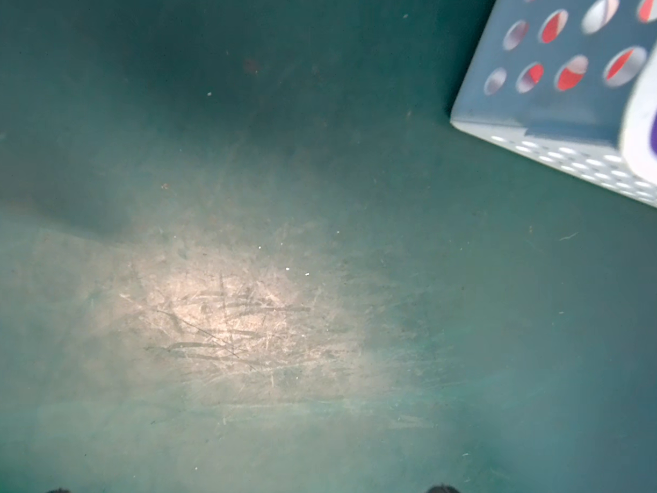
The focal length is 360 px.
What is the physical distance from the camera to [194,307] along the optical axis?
0.549ft

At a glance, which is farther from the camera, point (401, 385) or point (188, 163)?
point (401, 385)

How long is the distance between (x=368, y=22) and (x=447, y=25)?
0.117ft

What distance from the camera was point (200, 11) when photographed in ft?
0.43

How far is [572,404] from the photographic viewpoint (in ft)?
1.07

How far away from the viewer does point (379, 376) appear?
232 mm

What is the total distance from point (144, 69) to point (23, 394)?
15.2 centimetres

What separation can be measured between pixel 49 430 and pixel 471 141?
254mm

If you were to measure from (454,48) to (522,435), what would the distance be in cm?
28.3

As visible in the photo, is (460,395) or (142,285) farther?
(460,395)

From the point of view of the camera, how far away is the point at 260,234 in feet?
0.55

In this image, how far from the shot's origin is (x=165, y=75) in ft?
0.43

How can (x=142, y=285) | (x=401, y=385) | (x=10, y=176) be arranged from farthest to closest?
(x=401, y=385) > (x=142, y=285) > (x=10, y=176)

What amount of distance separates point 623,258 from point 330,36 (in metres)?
0.24

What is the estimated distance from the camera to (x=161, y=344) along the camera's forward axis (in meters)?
0.17

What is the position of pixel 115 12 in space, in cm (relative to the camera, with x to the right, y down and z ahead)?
(-7.4, -7.6, 12.0)

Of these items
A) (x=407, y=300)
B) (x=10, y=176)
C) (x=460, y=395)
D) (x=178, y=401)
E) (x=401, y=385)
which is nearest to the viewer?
(x=10, y=176)

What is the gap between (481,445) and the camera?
0.998 ft

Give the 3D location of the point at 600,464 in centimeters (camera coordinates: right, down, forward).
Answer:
(25.2, 19.5, 38.6)

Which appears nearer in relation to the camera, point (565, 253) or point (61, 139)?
point (61, 139)

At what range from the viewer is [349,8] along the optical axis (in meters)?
0.15

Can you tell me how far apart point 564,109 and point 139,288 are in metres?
0.17

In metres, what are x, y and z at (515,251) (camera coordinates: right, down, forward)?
(0.105, 0.004, 0.238)
